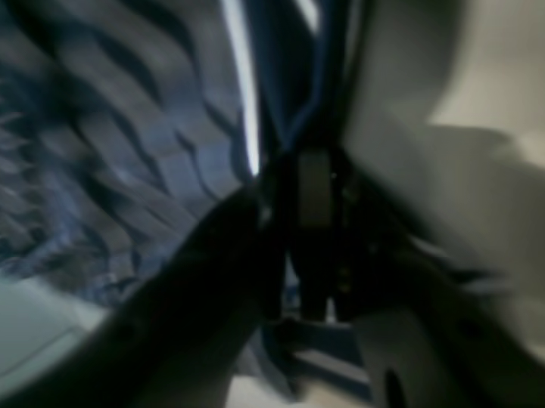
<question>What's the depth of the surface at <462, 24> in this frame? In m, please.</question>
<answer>0.110 m or so.</answer>
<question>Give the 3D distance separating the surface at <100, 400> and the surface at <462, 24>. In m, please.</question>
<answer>Approximately 0.120 m.</answer>
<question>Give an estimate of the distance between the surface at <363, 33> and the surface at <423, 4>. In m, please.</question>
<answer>About 0.020 m.</answer>
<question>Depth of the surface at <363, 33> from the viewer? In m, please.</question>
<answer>I'd estimate 0.127 m.</answer>
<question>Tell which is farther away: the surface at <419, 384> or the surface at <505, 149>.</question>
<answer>The surface at <505, 149> is deeper.</answer>
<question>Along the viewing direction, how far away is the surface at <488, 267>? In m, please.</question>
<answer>It's about 0.146 m away.</answer>
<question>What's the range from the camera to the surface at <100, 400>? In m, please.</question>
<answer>Its depth is about 0.055 m.</answer>
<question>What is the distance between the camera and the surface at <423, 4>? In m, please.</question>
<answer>Estimated at 0.113 m.</answer>
